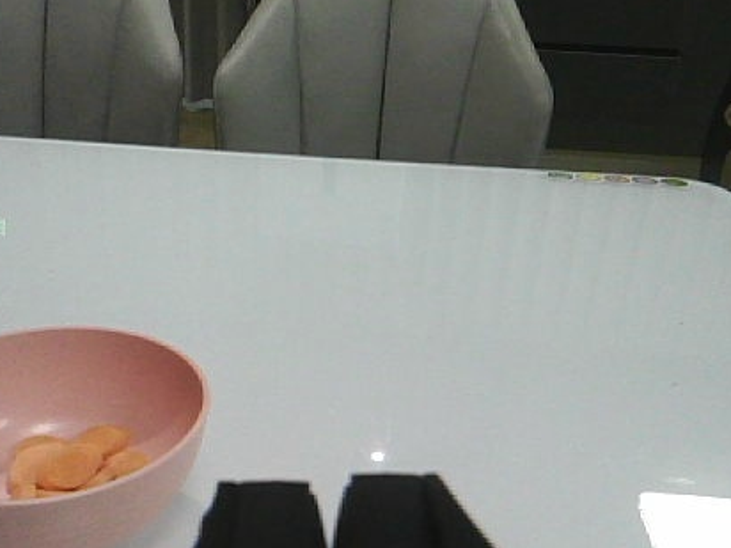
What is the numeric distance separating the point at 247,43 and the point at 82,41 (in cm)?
27.8

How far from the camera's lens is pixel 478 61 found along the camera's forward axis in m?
1.256

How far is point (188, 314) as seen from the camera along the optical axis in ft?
1.847

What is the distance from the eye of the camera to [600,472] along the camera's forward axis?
0.441m

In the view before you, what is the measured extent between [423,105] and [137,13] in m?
0.438

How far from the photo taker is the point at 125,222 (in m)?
0.708

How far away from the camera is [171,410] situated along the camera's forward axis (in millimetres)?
392

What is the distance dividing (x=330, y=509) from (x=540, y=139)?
2.945ft

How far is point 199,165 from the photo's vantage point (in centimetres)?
86.4

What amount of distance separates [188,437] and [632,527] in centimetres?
20.8

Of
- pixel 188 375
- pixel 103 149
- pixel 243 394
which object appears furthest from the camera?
pixel 103 149

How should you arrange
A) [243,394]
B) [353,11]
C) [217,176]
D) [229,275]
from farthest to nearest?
[353,11] → [217,176] → [229,275] → [243,394]

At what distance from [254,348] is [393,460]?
0.133 m

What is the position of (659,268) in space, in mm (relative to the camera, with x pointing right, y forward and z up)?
(226, 695, 4)

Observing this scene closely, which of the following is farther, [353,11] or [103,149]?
[353,11]

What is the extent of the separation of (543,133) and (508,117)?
5.3 centimetres

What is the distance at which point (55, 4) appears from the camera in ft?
4.380

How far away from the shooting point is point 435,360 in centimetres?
53.1

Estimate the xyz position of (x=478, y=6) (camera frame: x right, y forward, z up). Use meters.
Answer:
(0.158, 1.273, 0.380)

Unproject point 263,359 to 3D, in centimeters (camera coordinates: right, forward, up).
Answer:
(-6.1, 51.7, -5.1)

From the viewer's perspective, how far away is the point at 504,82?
1.224m

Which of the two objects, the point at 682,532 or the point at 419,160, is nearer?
the point at 682,532
